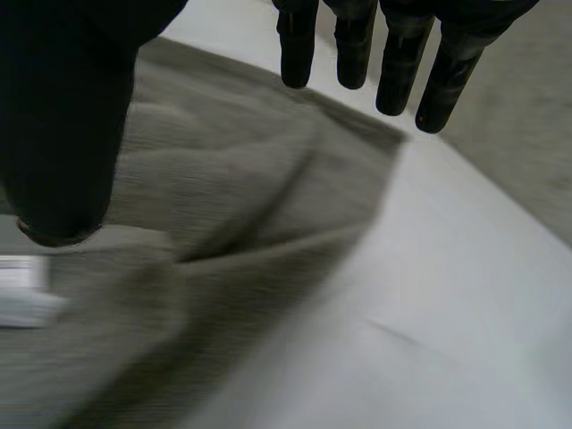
The range from the camera to the surface at 391,397 is 22.5 centimeters.
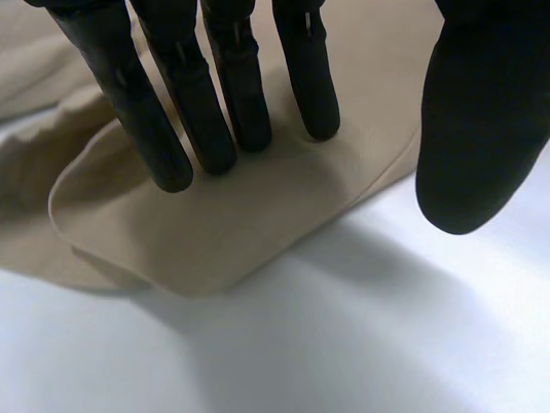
The range from the camera to the surface at 520,233 is 22.2 centimeters.
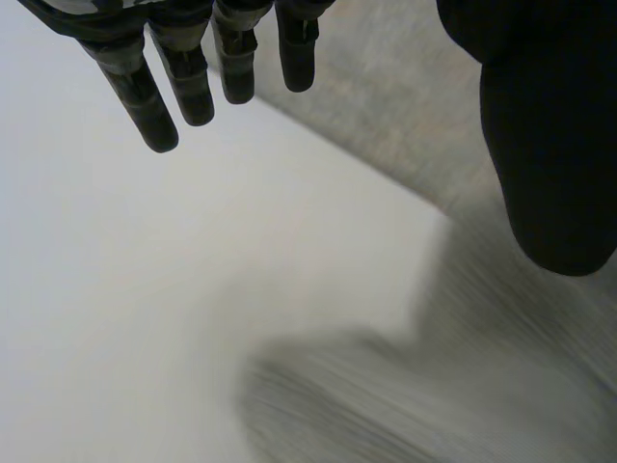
The range from the camera to the surface at 263,206 is 48.7 centimeters.
